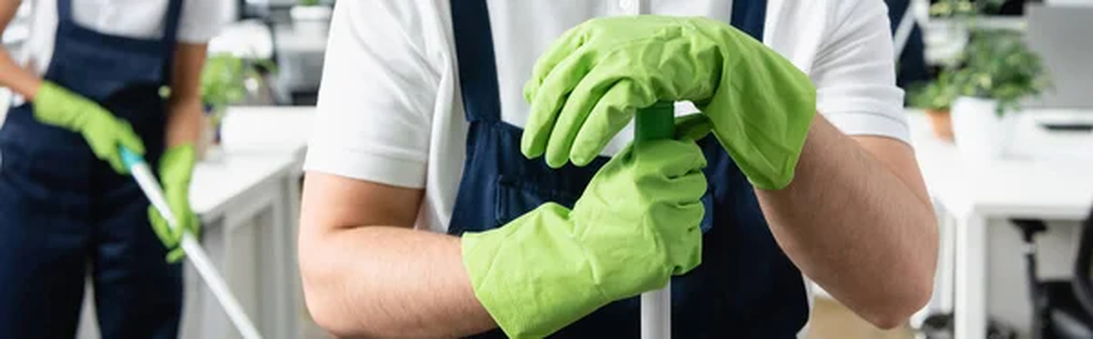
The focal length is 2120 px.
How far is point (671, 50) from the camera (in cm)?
168.8
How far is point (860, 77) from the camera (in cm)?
207.5
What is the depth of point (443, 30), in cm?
202.6
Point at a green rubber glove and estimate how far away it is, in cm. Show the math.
Pixel: (667, 71)
Endpoints: (529, 82), (813, 104)
Size in pixels = sqrt((813 - 529)^2 + (104 - 82)^2) = 285 px
True size: about 23.0 cm
Distance = focal length * true size / size in pixels = 2120 * 23.0 / 285 = 171.1 cm
